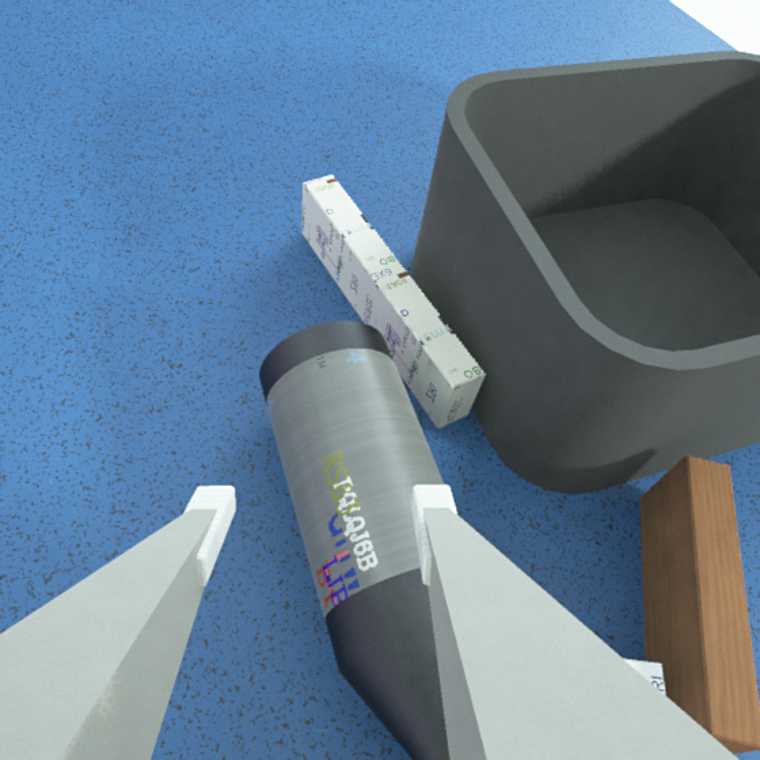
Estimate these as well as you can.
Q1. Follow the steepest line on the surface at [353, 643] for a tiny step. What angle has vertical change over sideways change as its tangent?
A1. ~57°

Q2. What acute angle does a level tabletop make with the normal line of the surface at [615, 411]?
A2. ~0°

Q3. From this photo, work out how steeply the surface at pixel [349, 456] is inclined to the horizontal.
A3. ~17°

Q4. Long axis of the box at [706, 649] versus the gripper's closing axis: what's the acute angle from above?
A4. ~78°

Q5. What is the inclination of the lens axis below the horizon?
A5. ~55°

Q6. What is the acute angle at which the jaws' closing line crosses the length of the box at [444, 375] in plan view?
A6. ~60°

